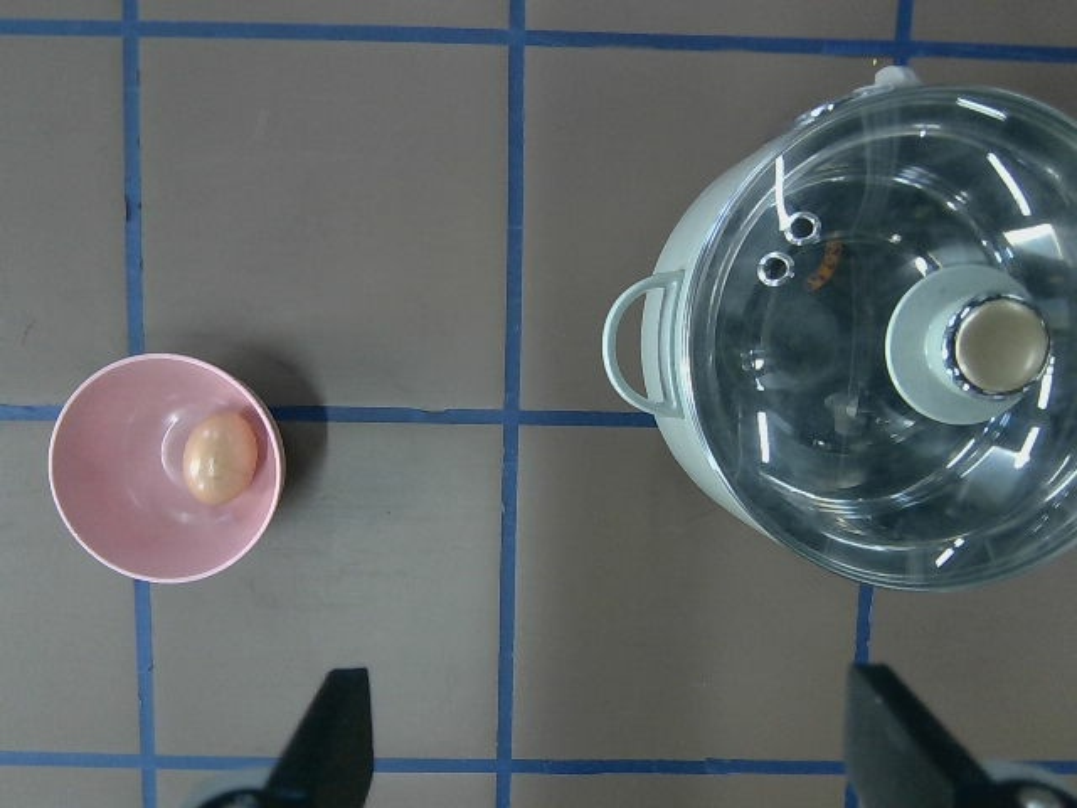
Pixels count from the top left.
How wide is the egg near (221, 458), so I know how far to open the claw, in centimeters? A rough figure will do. approx. 5cm
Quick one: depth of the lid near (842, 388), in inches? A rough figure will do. approx. 18in
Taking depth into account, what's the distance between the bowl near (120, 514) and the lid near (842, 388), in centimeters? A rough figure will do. approx. 44cm
